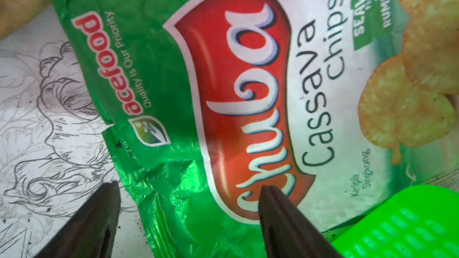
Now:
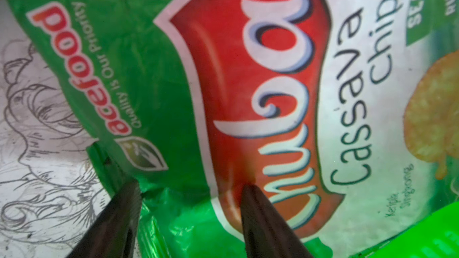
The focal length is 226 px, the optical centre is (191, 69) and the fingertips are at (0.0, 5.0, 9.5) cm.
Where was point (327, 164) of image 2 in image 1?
[298, 146]
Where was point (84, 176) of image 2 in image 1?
[98, 157]
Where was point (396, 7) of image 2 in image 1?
[343, 20]
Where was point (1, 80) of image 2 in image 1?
[36, 74]
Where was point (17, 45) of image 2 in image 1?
[51, 46]
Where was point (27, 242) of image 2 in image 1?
[47, 215]
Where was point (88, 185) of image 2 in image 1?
[100, 165]
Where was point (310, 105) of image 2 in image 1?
[280, 93]
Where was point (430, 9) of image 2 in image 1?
[370, 22]
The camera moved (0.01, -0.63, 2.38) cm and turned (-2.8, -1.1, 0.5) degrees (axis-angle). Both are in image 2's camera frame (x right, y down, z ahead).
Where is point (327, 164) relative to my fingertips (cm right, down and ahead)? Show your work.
In image 1: (298, 146)
Lens distortion: small
With the camera's turn undone = (298, 146) rotated by (2.8, 1.1, -0.5) degrees = (302, 134)
Disparity in y = 134 - 164 = -30 px
Pixels from centre = 134 - 69 = 65 px
Depth = (focal length * move down - pixels from centre * move ahead) / disparity = (226 * (-0.63) - 65 * 2.38) / (-30) = (-142.38 - 154.7) / (-30) = -297.08 / (-30) = 9.9 cm
Right of the camera ~ 6.0 cm
Down from the camera ~ 3.9 cm
Offset = (right, down, depth) - fingertips = (6.0, 3.9, 9.9) - (0.0, 5.0, 9.5) = (6.0, -1.1, 0.4) cm
Would the fingertips close on that exact spot? no
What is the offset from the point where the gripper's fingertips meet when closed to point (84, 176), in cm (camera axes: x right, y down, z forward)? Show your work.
In image 1: (98, 157)
Lens distortion: small
With the camera's turn undone = (98, 157) rotated by (2.8, 1.1, -0.5) degrees = (105, 145)
Disparity in y = 145 - 176 = -31 px
Pixels from centre = 145 - 69 = 76 px
Depth = (focal length * move down - pixels from centre * move ahead) / disparity = (226 * (-0.63) - 76 * 2.38) / (-31) = (-142.38 - 180.88) / (-31) = -323.26 / (-31) = 10.4 cm
Right of the camera ~ -4.9 cm
Down from the camera ~ 4.7 cm
Offset = (right, down, depth) - fingertips = (-4.9, 4.7, 10.4) - (0.0, 5.0, 9.5) = (-4.9, -0.3, 0.9) cm
Would the fingertips close on that exact spot? maybe
